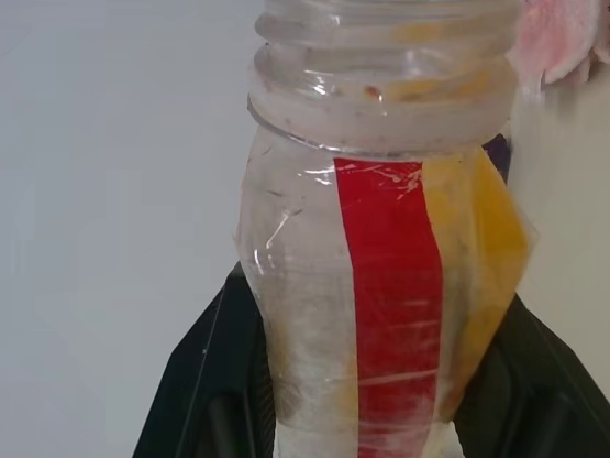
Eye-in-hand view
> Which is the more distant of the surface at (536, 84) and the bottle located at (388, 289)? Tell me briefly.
The surface at (536, 84) is the farther one.
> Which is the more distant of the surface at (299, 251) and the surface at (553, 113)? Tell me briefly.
The surface at (553, 113) is the farther one.
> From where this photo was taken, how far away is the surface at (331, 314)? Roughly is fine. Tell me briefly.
Roughly 6 centimeters from the viewpoint.
